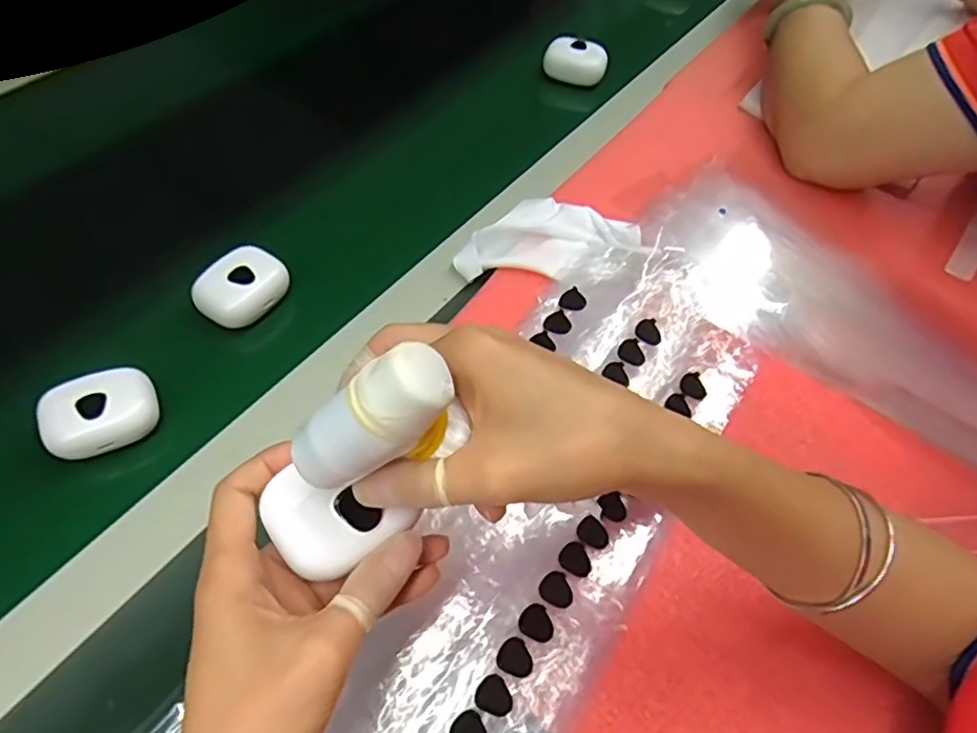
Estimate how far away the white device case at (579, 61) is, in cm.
60.2
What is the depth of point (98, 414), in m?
0.351
